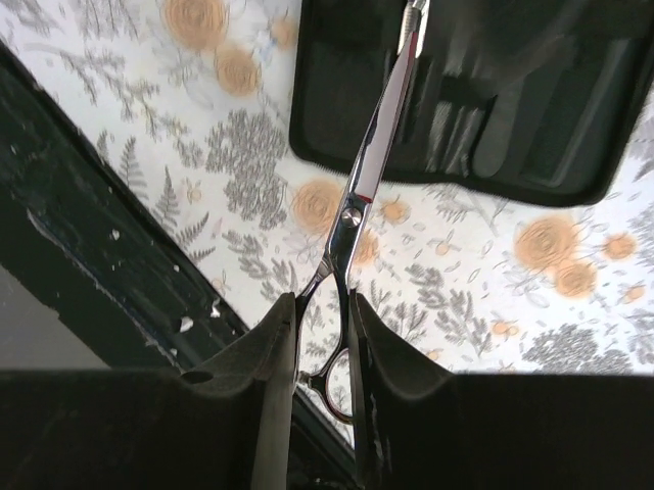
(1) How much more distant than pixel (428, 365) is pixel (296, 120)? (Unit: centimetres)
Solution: Behind pixel (428, 365), at a greater camera distance, sits pixel (296, 120), by 18.0 cm.
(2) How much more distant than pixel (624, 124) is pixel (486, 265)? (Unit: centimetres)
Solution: Behind pixel (624, 124), at a greater camera distance, sits pixel (486, 265), by 6.9 cm.
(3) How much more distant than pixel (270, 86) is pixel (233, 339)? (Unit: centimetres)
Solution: Behind pixel (270, 86), at a greater camera distance, sits pixel (233, 339), by 8.1 cm.
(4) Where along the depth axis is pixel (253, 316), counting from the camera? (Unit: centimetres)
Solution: Measured from the camera, pixel (253, 316) is 33.1 cm away.
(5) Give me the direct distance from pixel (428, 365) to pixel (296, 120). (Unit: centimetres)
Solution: The vector from pixel (428, 365) to pixel (296, 120) has a length of 21.3 cm.
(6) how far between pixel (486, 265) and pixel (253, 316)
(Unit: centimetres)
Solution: In the real scene, pixel (486, 265) and pixel (253, 316) are separated by 19.0 cm, point to point.
